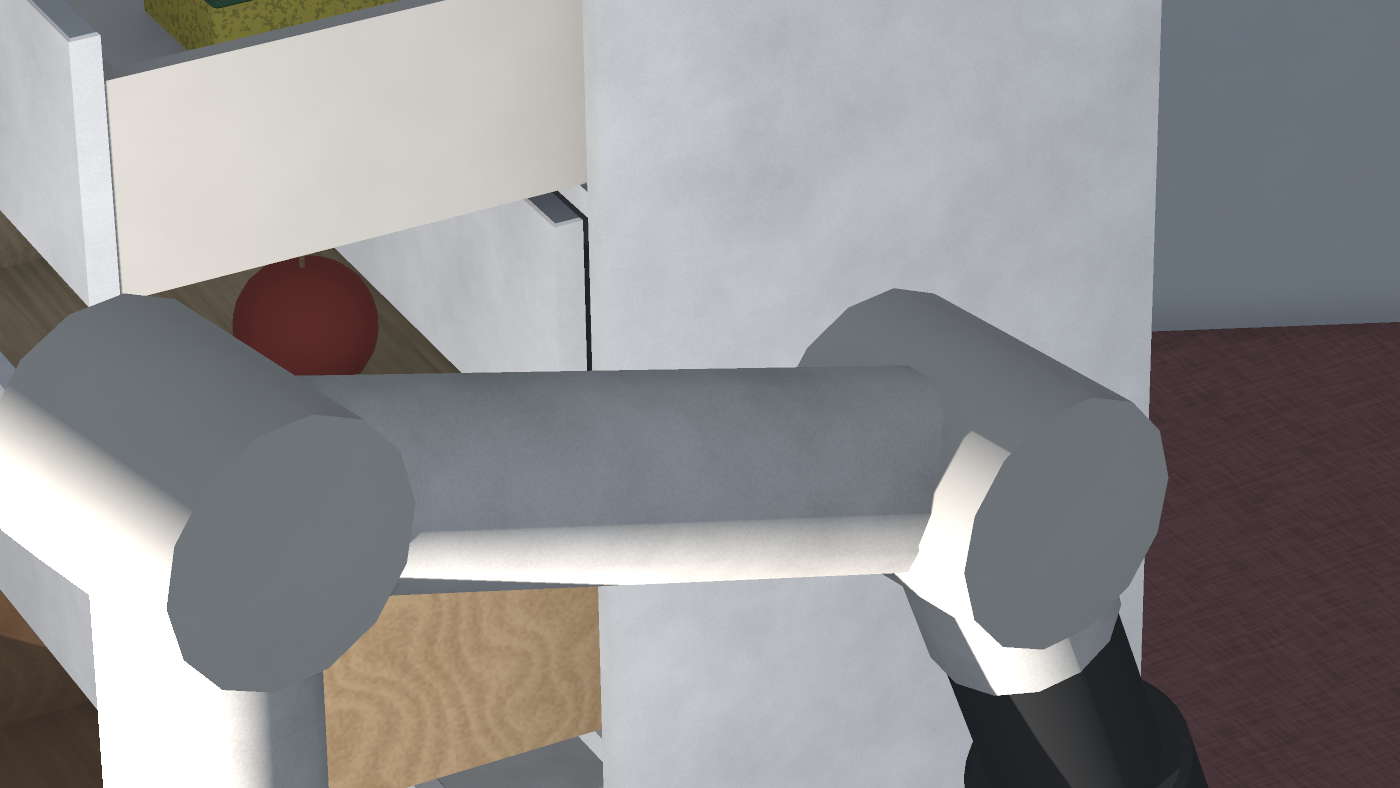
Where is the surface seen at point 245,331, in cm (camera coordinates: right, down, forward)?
(-19.7, -2.7, 236.4)

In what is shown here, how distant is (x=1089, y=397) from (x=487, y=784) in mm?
875

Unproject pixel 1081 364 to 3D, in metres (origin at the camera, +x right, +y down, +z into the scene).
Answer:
(0.152, -0.012, 2.172)

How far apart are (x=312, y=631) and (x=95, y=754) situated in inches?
47.90

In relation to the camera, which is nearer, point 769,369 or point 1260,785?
point 769,369

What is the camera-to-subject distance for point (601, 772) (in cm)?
234.8

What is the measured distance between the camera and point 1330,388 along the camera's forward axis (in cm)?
425.3

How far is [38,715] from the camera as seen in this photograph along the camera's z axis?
261.5 centimetres

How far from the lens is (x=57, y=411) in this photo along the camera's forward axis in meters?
1.388

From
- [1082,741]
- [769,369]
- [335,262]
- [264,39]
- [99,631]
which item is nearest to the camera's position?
[99,631]

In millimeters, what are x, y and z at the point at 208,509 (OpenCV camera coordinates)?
(-121, 29, 1349)

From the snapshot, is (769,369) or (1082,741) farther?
(1082,741)

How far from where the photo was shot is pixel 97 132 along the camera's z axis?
1.927m

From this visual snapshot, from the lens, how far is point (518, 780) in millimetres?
2343

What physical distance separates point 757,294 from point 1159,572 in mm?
1974

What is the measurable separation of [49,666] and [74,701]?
0.026 m

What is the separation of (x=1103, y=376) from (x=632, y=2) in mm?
298

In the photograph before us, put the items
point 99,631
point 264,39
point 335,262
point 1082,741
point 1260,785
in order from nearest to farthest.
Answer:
point 99,631 < point 1082,741 < point 264,39 < point 335,262 < point 1260,785

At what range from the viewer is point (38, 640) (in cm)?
259.6

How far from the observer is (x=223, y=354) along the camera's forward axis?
1389mm

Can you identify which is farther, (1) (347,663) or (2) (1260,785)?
(2) (1260,785)

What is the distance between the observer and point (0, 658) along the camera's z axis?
2.590 m

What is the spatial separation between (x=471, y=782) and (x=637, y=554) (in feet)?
2.950
